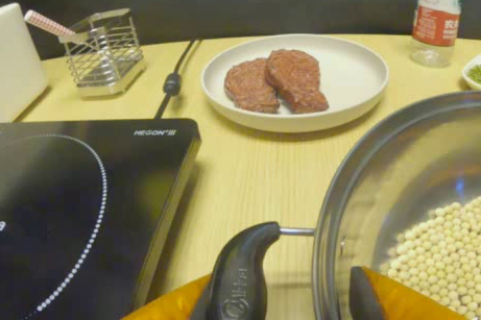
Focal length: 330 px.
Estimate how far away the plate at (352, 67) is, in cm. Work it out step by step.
True size ≈ 21.2 cm
Opposite edges: (201, 83), (386, 83)
Size in pixels = 386 − 201 = 185 px
Distance = focal length × true size ÷ size in pixels = 330 × 21.2 ÷ 185 = 37.8 cm
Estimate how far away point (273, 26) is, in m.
0.53
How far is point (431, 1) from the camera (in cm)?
35.5
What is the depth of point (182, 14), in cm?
51.8
